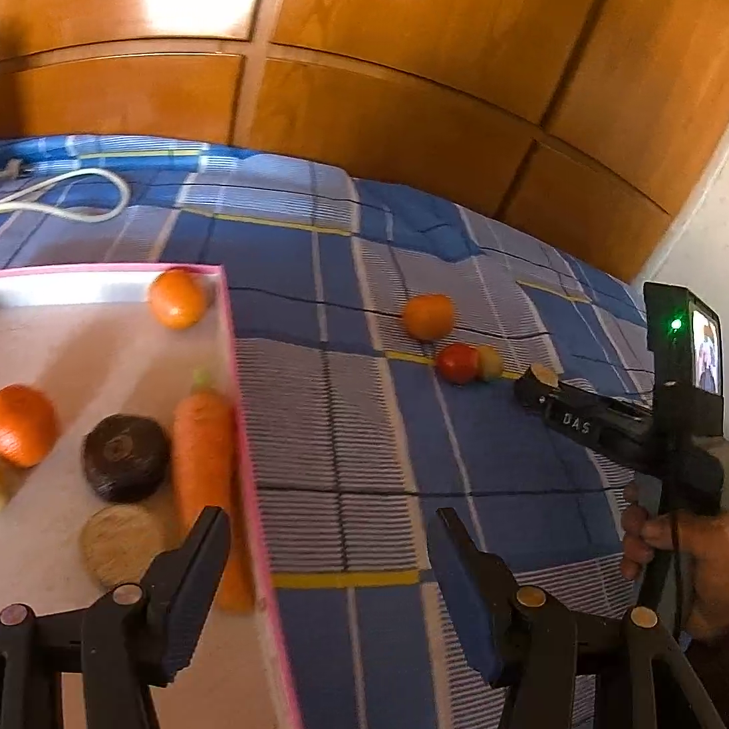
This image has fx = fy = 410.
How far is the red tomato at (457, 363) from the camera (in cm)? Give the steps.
Real span ≈ 2.9 cm
Edge pixels: (457, 342), (457, 384)
Span in the image = 384 - 342 = 42 px
Depth = focal length * real span / span in the image = 410 * 2.9 / 42 = 28.3 cm
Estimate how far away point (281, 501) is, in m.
0.196
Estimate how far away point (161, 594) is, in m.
0.073
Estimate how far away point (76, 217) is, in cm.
28.3
